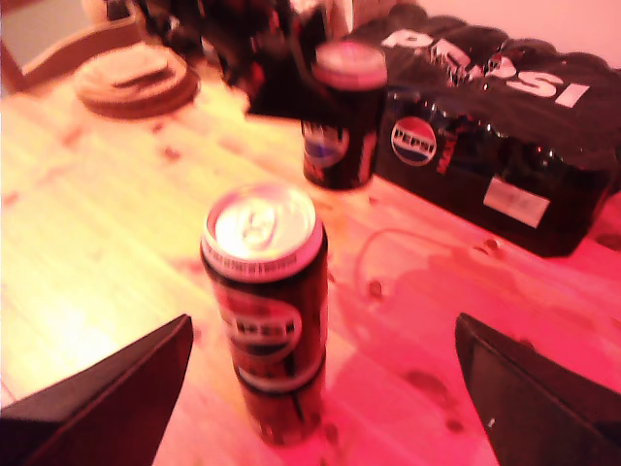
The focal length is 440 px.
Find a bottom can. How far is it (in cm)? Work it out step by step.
Location: (285, 416)
Edges: (247, 408), (322, 396)
Size in the image = √((322 − 247)² + (408 − 396)²) = 76 px
Real size ≈ 5.5 cm
Depth = focal length × real size ÷ size in the image = 440 × 5.5 ÷ 76 = 31.8 cm
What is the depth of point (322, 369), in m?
0.300
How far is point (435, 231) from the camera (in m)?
0.522
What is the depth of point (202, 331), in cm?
43.0
